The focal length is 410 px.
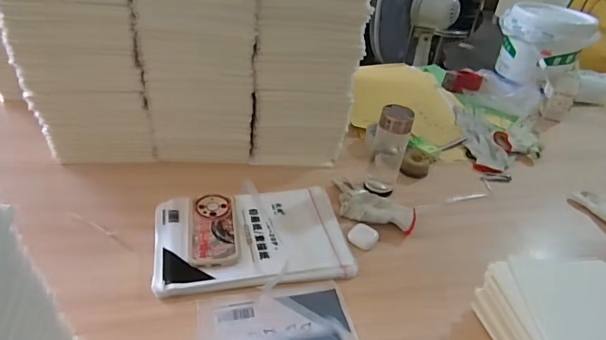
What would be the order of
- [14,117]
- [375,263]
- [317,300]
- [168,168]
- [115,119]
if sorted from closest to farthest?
[317,300] → [375,263] → [115,119] → [168,168] → [14,117]

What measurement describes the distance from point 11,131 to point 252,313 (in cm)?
76.9

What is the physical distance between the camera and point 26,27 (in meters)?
0.647

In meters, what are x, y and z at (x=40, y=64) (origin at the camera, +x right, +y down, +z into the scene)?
(-0.438, -0.177, 0.690)

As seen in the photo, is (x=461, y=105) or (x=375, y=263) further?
(x=461, y=105)

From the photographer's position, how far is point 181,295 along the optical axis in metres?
0.625

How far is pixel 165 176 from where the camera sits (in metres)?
0.907

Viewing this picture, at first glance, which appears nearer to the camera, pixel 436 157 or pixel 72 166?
pixel 72 166

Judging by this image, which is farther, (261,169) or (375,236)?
(261,169)

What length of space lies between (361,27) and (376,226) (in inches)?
14.08

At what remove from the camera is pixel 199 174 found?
0.919 metres

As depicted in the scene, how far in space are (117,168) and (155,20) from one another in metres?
0.351

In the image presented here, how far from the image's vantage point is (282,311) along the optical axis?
0.625 m

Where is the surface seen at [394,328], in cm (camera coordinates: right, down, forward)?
(13.9, 24.1, 62.9)

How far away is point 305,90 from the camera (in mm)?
825

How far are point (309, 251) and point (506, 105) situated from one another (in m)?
0.779

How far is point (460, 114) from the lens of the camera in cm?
112.2

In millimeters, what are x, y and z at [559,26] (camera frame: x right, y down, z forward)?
(700, -392, 1129)

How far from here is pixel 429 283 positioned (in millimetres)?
705

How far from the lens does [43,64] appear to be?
0.693m

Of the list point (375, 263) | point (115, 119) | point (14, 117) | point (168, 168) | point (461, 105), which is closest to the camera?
point (375, 263)

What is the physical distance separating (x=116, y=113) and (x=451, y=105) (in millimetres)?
861

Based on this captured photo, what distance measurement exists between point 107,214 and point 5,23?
39.8 cm
